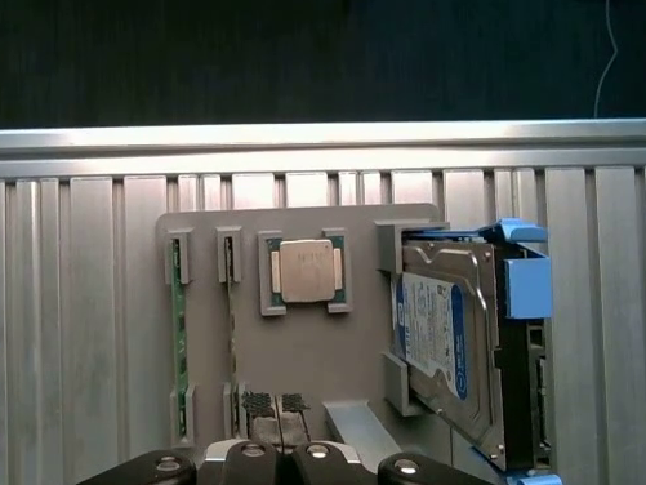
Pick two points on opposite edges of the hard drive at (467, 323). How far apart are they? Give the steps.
True size ≈ 10.1 cm
Edges: (463, 239), (473, 445)
Size in pixels = √((473 - 463)² + (445 - 239)²) = 206 px
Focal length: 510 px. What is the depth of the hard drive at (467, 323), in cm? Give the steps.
Distance = focal length × true size / size in pixels = 510 × 10.1 / 206 = 25.0 cm
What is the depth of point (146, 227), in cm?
37.5
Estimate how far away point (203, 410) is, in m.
0.36
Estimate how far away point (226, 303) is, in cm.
36.6
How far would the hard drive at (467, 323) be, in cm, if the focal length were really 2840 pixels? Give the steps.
Distance = focal length × true size / size in pixels = 2840 × 10.1 / 206 = 139.2 cm
